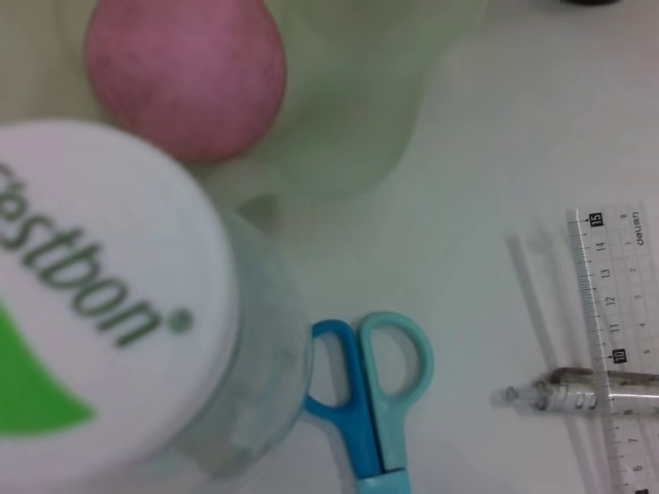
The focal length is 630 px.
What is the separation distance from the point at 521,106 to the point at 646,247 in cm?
7.5

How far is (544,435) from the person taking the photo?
232mm

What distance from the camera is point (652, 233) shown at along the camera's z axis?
255 mm

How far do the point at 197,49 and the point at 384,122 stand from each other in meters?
0.09

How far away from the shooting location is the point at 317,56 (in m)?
0.26

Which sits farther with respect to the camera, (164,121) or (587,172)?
(587,172)

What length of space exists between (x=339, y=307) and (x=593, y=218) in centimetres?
10.4

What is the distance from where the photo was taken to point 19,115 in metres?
0.23

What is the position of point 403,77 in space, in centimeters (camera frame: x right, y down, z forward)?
(3.3, -7.1, 25.9)

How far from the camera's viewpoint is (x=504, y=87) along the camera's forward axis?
26.3cm

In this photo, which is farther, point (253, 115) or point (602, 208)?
point (602, 208)

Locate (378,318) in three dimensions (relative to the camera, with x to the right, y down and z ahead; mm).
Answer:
(21, 25, 231)

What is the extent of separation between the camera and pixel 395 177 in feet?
0.82

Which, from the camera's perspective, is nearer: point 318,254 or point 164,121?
point 164,121

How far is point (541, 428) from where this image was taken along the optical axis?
0.23 metres

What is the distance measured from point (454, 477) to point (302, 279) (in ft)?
0.29

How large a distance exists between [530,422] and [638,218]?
3.49 inches

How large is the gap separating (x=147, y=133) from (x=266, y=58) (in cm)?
4.5

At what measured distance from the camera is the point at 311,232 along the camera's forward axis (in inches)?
9.45

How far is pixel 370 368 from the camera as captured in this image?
22.4cm

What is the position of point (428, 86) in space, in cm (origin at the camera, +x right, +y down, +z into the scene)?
(4.4, -6.7, 26.0)
